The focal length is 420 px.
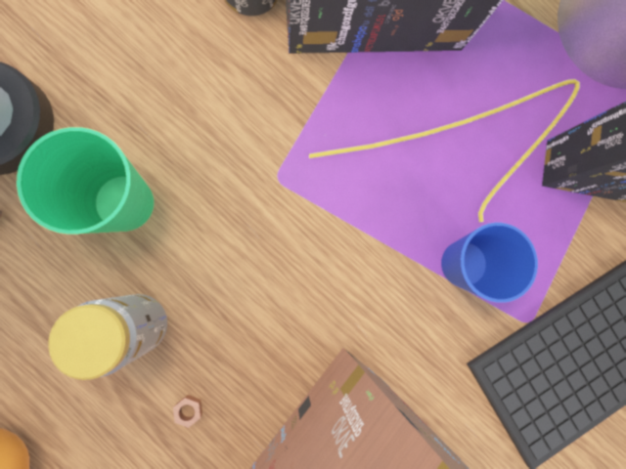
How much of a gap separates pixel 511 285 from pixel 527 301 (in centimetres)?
8.0

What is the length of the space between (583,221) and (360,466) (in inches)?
16.38

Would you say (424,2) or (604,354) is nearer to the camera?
(424,2)

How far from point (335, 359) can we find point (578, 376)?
0.880 ft

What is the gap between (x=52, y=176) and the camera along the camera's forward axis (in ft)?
1.22

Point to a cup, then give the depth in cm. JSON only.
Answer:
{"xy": [82, 184], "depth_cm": 41.7}

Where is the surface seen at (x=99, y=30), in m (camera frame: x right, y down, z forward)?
(-0.239, -0.228, 0.467)

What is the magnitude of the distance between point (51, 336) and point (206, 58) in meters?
0.33

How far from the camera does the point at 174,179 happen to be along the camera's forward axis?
1.505 ft

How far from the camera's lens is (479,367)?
1.486ft

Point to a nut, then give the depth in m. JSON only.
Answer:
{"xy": [187, 419], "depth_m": 0.428}

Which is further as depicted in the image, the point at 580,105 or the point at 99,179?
the point at 580,105

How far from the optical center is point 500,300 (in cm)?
39.5

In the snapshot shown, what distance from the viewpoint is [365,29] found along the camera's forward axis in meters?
0.44

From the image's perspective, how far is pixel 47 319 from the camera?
1.425 feet

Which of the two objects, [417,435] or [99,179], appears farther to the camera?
[99,179]

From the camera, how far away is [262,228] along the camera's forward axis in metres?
0.46

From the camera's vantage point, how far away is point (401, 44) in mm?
477

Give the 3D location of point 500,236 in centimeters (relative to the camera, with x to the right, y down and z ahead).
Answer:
(19.3, 0.3, 42.9)
